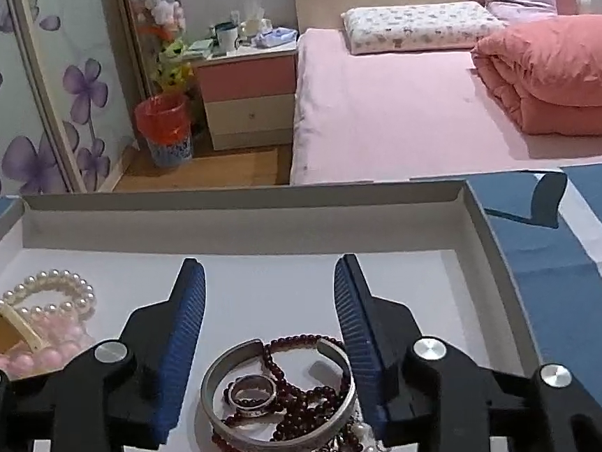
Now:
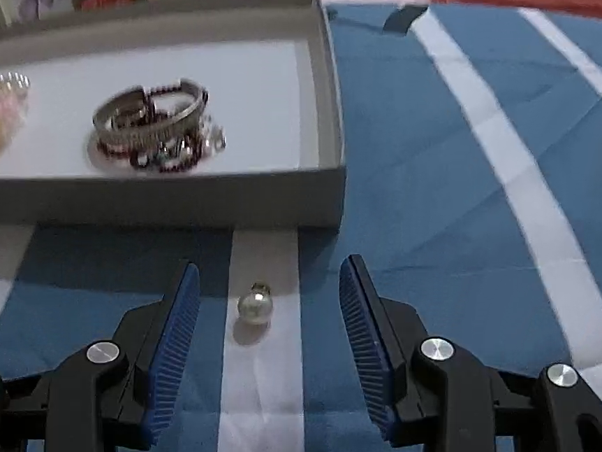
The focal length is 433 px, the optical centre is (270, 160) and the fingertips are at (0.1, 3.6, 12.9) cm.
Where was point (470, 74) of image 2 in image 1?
out of view
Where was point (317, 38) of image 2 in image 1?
[472, 252]
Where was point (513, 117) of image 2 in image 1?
out of view
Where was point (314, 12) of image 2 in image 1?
[461, 212]
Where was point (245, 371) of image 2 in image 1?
out of view
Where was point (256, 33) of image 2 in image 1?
[388, 237]
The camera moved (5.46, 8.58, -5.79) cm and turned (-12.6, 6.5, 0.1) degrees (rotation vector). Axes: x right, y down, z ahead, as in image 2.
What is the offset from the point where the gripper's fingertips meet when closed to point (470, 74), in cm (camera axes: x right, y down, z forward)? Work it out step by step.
Same point in image 1: out of view, so can't triangulate
Depth by eye ≈ 27.1 cm
Right of the camera ≈ 13.8 cm
Down from the camera ≈ -5.9 cm
From the fingertips = (right, down, depth) - fingertips = (13.8, -5.9, 27.1) - (0.1, 3.6, 12.9) = (13.7, -9.5, 14.2) cm
Would the fingertips close on that exact spot? no
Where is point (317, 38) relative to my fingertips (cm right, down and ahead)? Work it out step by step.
Same point in image 1: (472, 252)
Lens distortion: too large to triangulate
Depth by eye ≈ 29.9 cm
Right of the camera ≈ 3.3 cm
Down from the camera ≈ -8.7 cm
From the fingertips = (right, down, depth) - fingertips = (3.3, -8.7, 29.9) - (0.1, 3.6, 12.9) = (3.2, -12.3, 17.0) cm
Would the fingertips close on that exact spot? no
